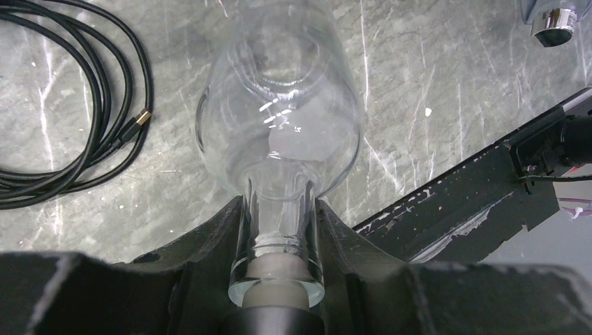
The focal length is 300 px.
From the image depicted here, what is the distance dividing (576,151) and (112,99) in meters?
0.527

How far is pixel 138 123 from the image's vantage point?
0.776ft

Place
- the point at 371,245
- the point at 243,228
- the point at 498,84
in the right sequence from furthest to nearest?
the point at 498,84, the point at 243,228, the point at 371,245

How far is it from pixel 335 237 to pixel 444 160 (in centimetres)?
30.4

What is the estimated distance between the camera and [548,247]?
0.399 m

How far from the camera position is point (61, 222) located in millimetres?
233

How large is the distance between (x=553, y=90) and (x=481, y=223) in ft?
0.728

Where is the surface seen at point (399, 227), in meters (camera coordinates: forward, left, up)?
(0.329, -0.114, -0.064)

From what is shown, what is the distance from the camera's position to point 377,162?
321 millimetres

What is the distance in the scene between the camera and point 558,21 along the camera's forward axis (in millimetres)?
291

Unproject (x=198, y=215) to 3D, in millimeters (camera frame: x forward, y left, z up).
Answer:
(265, 85, -40)

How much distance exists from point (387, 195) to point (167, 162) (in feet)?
0.727

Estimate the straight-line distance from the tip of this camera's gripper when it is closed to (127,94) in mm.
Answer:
174

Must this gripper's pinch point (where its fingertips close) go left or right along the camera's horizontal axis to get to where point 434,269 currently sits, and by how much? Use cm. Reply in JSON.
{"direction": "right", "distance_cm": 2.2}

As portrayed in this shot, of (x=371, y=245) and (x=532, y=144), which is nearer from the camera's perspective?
(x=371, y=245)

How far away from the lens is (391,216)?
1.070 ft

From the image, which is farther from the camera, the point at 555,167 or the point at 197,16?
the point at 555,167

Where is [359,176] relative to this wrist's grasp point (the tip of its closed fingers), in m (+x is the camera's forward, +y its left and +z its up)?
(0.165, -0.073, 0.010)

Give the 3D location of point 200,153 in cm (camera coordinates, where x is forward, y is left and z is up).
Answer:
(26.5, 8.3, 1.4)

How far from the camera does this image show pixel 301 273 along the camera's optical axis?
0.354ft

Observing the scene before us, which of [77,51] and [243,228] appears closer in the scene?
[243,228]

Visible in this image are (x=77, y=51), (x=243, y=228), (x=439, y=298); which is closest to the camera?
(x=439, y=298)

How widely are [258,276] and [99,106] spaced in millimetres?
195

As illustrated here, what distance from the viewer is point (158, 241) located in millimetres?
255

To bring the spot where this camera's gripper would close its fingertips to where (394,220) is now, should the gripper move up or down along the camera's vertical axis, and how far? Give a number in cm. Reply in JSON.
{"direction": "down", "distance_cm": 3.9}

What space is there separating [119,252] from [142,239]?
0.77 inches

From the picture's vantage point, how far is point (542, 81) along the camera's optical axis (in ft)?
1.316
